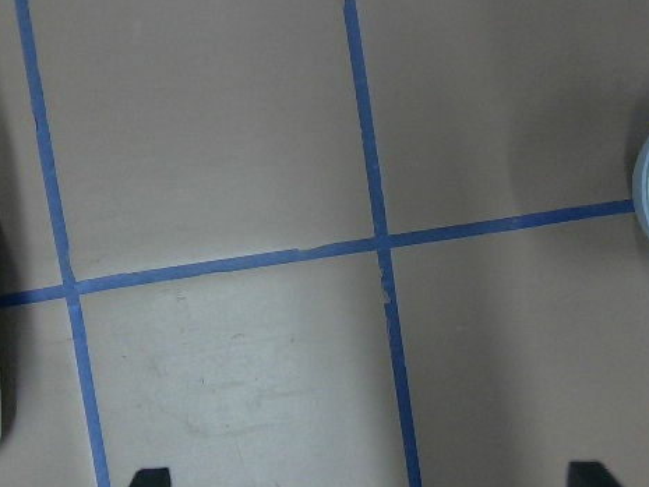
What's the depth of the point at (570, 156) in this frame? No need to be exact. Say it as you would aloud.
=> forty-nine centimetres
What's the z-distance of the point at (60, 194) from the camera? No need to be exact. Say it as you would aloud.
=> forty-nine centimetres
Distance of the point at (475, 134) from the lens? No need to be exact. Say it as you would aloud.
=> forty-nine centimetres
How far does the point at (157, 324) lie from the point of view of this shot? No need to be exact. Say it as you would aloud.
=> forty-nine centimetres
